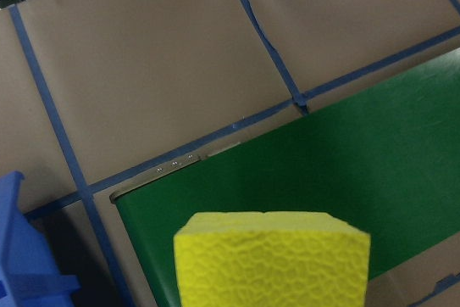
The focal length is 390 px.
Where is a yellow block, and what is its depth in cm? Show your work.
Location: (269, 298)
Edges: (180, 295), (365, 295)
Size in pixels = 365 - 180 = 185 px
True size ≈ 6.1 cm
Depth = focal length × true size / size in pixels = 390 × 6.1 / 185 = 12.9 cm
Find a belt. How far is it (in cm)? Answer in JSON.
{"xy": [367, 192], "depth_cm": 33.2}
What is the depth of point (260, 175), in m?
0.332
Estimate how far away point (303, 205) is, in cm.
32.7
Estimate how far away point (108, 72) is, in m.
0.426
